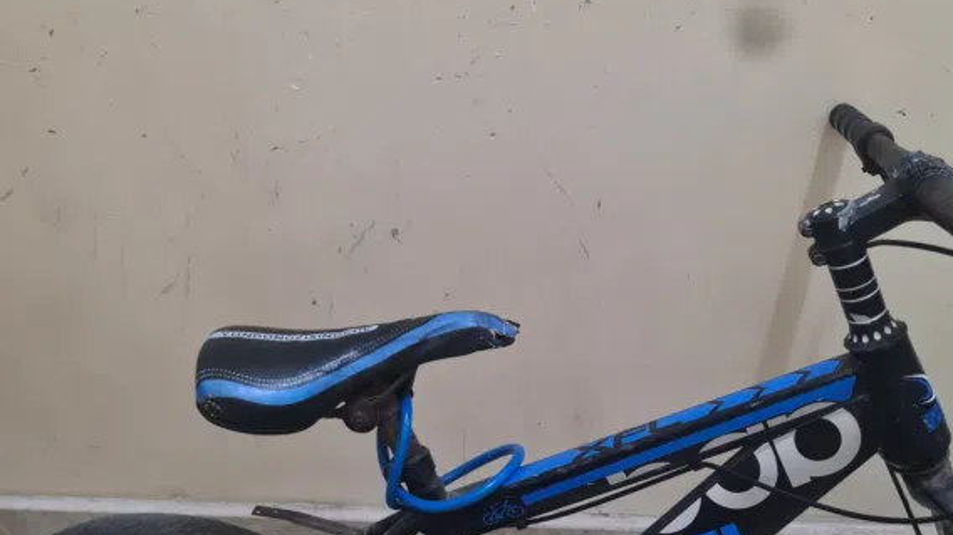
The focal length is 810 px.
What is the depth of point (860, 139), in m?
0.812
